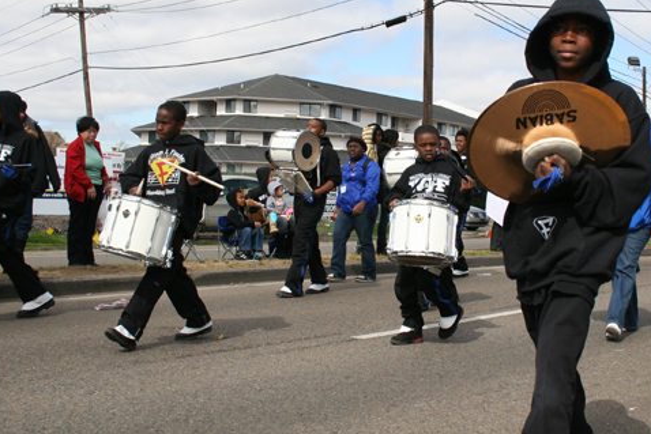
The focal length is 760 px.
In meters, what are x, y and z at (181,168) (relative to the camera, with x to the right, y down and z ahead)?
(-1.17, -0.41, 6.34)

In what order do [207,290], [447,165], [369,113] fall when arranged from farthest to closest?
[369,113]
[207,290]
[447,165]

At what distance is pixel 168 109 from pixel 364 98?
62.6 metres

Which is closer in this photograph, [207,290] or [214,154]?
[207,290]

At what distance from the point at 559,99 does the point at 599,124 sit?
19 cm

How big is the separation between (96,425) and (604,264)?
9.66 ft

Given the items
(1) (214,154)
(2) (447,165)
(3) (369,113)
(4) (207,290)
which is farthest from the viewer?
(3) (369,113)

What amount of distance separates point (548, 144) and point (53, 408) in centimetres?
341

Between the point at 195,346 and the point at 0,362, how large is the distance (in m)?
1.44

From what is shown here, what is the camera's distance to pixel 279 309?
28.1ft

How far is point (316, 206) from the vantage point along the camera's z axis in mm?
9802

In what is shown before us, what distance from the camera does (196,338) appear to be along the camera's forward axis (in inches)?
270

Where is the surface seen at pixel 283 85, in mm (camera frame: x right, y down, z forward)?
(-3543, -11430, 65484)

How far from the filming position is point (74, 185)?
426 inches

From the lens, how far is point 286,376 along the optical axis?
5.44 m

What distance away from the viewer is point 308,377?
5.41 metres

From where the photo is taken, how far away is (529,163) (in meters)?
2.83

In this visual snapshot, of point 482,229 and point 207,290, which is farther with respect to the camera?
point 482,229

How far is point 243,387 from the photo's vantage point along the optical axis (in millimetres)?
5157

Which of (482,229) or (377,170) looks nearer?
(377,170)

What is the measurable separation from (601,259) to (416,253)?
3.36 meters

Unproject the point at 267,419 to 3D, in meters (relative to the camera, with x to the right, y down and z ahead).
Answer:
(-0.32, 1.15, 4.43)

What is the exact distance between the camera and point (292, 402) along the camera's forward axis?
4781mm
